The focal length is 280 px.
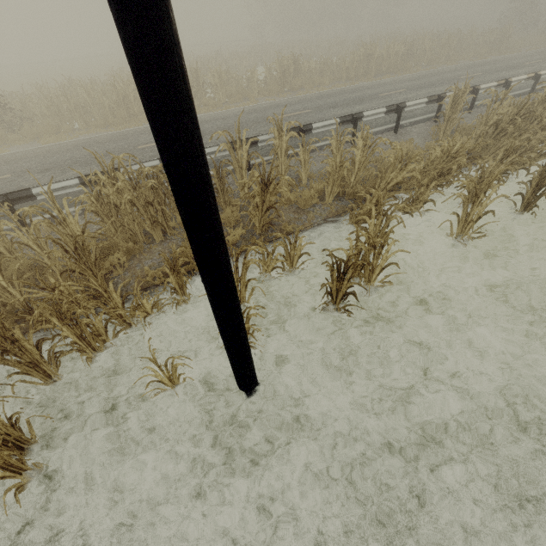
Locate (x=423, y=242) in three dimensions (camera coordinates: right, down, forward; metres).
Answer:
(3.73, -0.77, 6.82)

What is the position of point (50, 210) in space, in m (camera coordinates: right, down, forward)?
(-5.91, -1.67, 7.30)

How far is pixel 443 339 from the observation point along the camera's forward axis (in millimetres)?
4760

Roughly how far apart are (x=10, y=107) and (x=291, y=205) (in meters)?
16.1

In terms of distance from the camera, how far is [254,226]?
6.26m

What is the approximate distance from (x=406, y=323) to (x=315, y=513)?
326 centimetres

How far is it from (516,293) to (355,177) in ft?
13.9

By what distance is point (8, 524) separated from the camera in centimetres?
320

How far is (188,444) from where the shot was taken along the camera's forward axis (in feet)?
12.2

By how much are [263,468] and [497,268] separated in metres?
6.14

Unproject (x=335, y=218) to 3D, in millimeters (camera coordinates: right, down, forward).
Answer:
(1565, -1348, 6852)

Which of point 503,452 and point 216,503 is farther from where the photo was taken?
point 503,452

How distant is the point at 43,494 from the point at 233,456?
7.72 feet

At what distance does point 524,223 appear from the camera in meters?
7.10

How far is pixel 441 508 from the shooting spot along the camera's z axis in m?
3.14

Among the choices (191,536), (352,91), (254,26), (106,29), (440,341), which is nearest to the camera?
(191,536)

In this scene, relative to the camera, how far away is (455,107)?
9.34 meters

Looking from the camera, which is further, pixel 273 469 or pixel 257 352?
pixel 257 352

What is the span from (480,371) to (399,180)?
13.9 feet

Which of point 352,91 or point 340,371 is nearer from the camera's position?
point 340,371

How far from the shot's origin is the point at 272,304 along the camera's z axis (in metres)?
5.47

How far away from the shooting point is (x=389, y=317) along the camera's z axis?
202 inches

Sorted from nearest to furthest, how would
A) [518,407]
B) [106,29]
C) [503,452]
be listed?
[503,452], [518,407], [106,29]
